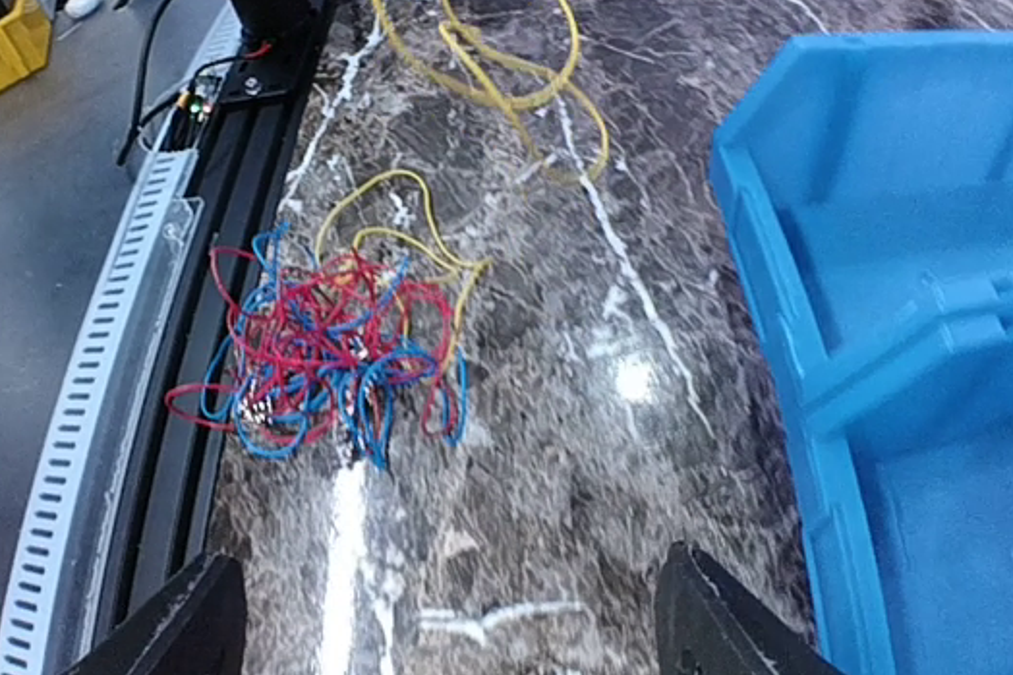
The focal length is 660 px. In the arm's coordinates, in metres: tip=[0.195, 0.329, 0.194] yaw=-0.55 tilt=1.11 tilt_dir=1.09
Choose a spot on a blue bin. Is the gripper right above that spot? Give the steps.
Blue bin: pixel (897, 175)
Spot straight below the gripper: (521, 654)
Error right in the picture: about 0.235 m
Error up in the picture: about 0.212 m
Picture right, in the arm's axes = (cos(yaw), sin(yaw)) = (cos(-0.55), sin(-0.55)) = (0.853, -0.523)
Picture up, in the arm's axes = (-sin(yaw), cos(yaw)) = (0.523, 0.853)
Move = error right * picture right + error up * picture up = 0.235 * (0.853, -0.523) + 0.212 * (0.523, 0.853) = (0.311, 0.058) m
Goal = tip + move = (0.195, 0.329) + (0.311, 0.058) = (0.506, 0.387) m
Distance to move = sqrt(0.311^2 + 0.058^2) = 0.316 m
Lined up (within 0.02 m)? 0.316 >= 0.02, so no
